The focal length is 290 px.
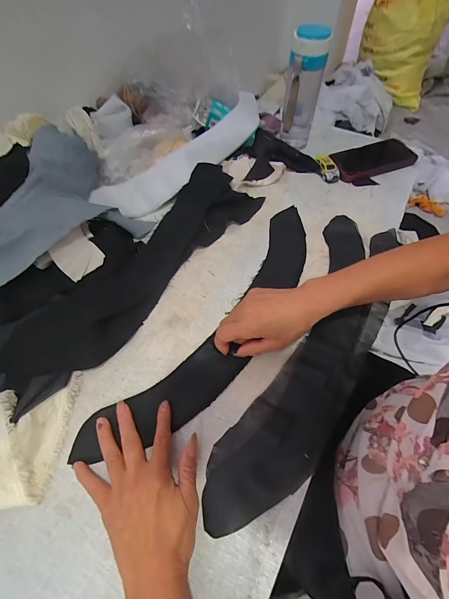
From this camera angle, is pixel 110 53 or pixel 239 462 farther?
pixel 110 53

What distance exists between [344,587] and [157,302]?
1.243 ft

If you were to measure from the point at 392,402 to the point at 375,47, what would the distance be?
1.760m

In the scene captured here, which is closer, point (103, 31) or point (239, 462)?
point (239, 462)

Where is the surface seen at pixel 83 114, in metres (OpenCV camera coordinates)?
(-0.243, -0.318, 0.492)

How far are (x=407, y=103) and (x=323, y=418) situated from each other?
6.048 ft

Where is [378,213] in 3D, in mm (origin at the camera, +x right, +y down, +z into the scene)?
(273, -152, 506)

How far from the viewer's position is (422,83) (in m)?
1.507

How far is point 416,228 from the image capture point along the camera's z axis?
926 millimetres

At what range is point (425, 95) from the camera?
151.5cm

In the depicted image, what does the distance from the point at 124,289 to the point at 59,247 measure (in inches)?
4.14

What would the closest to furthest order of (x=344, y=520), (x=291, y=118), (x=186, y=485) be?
(x=186, y=485), (x=344, y=520), (x=291, y=118)

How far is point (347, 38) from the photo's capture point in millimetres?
1839

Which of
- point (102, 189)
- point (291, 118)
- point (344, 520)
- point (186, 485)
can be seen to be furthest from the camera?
point (291, 118)

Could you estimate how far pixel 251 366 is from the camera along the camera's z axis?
0.363 m

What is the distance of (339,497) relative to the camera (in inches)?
13.94

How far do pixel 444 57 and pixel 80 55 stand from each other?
1.950 meters

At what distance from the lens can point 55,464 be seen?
310 mm

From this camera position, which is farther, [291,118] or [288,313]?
[291,118]

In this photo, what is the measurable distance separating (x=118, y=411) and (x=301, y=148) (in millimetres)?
604

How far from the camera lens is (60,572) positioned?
0.871ft

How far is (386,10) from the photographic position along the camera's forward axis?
4.201 ft

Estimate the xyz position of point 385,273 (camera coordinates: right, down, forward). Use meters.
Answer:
(0.183, -0.030, 0.324)
